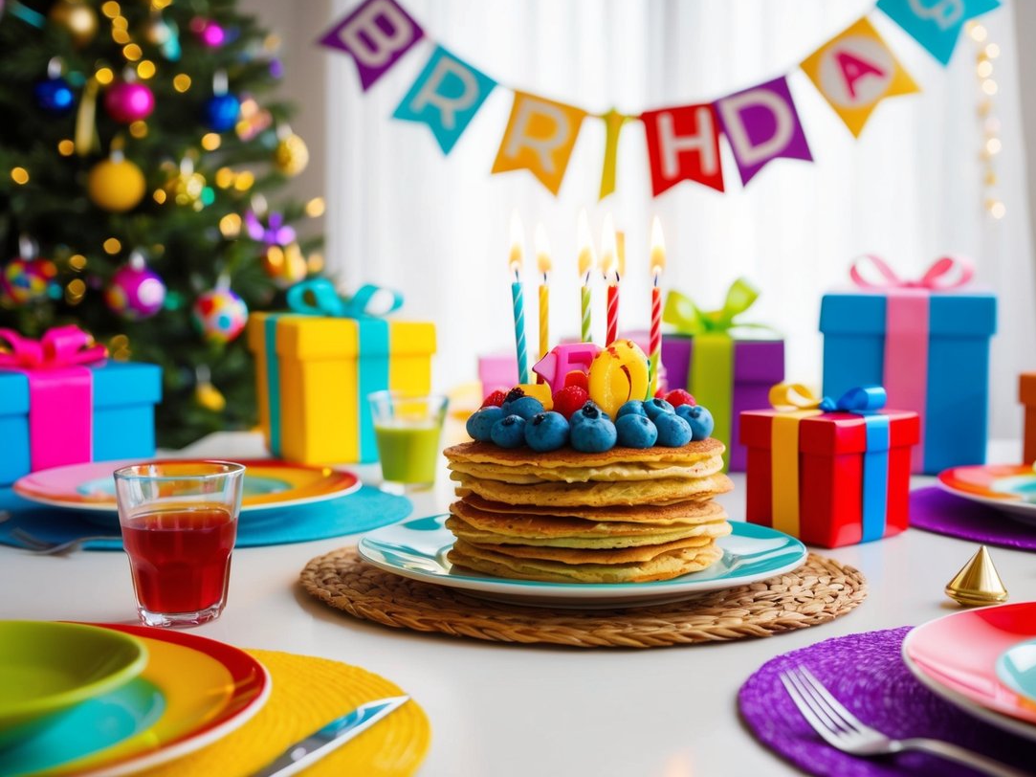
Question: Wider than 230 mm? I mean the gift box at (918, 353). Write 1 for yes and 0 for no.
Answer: 0

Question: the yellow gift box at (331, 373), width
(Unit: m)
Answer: It measures about 0.169 m.

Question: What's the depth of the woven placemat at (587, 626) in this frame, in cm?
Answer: 102.0 cm.

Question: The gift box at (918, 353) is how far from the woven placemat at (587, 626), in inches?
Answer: I'd say 25.8 in.

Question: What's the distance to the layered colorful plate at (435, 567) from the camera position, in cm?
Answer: Looks like 108.3 cm.

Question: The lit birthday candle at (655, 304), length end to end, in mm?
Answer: It's 117 mm long.

